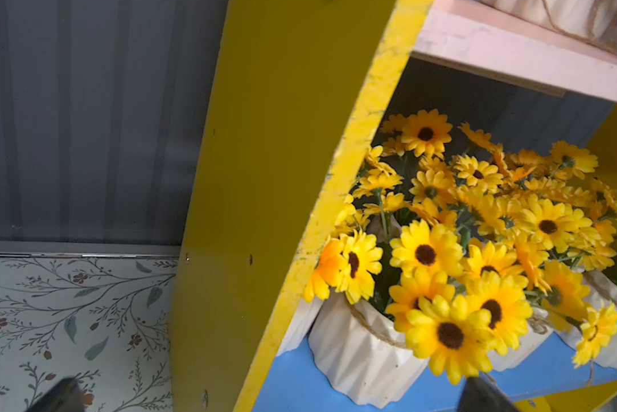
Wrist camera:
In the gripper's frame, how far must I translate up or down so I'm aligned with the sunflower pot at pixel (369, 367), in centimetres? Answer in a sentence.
For the arm to point straight at the sunflower pot at pixel (369, 367), its up/down shift in the gripper's frame is 15.2 centimetres down.

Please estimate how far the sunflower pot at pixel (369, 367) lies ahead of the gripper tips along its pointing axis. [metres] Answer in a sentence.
Moving straight along its axis, the tool tip reaches the level of the sunflower pot at pixel (369, 367) after 0.127 metres.

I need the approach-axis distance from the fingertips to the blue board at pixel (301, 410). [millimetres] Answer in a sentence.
To be level with the blue board at pixel (301, 410), the gripper must still advance 117 millimetres.

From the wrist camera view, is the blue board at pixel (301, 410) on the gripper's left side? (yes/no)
no

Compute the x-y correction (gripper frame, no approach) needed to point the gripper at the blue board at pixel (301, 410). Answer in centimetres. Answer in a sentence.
The alignment correction needed for the blue board at pixel (301, 410) in the tool frame is 2.4 centimetres to the right and 18.2 centimetres down.

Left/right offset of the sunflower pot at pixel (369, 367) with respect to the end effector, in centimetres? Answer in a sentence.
Measured sideways from the fingers, the position of the sunflower pot at pixel (369, 367) is 7.3 centimetres to the right.

